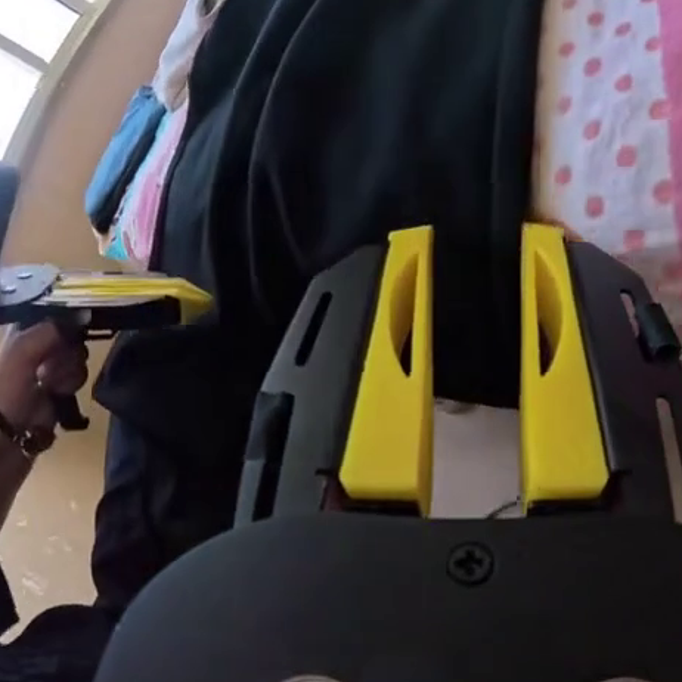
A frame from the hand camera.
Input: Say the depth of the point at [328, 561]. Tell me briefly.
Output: The camera is separated from the point at [328, 561] by 55 millimetres.
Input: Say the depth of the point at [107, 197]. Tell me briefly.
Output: The camera is separated from the point at [107, 197] by 815 millimetres.
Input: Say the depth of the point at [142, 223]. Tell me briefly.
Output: The camera is separated from the point at [142, 223] by 598 millimetres.
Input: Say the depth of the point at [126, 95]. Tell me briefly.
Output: The camera is separated from the point at [126, 95] by 1356 millimetres.
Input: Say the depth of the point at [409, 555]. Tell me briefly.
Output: The camera is separated from the point at [409, 555] by 53 millimetres.
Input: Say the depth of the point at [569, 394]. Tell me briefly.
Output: The camera is separated from the point at [569, 394] by 68 millimetres.
